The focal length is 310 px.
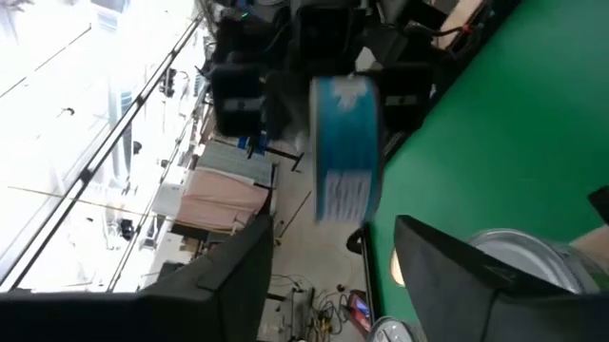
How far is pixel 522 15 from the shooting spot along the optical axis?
47.5cm

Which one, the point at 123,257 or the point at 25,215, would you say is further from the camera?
the point at 123,257

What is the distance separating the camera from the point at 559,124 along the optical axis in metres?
0.374

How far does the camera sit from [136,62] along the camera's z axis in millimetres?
3818

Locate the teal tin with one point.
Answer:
(344, 142)

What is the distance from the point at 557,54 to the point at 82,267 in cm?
479.6

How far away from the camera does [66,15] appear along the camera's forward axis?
303.2 cm

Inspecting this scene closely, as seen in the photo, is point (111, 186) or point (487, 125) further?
point (111, 186)

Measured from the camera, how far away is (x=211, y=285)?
0.059 metres

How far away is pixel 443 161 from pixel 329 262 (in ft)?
8.550

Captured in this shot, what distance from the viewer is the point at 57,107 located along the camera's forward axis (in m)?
3.135

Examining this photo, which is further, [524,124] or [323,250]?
[323,250]

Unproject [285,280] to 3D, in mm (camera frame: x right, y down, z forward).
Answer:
(-274, 1377, 3960)

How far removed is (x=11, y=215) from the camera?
109.26 inches

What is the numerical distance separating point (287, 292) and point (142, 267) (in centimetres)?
226.9

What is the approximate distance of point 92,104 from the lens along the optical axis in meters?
3.520

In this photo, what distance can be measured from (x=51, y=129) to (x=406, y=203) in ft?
12.475

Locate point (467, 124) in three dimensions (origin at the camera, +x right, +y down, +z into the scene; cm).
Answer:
(27.6, -8.4, 52.7)
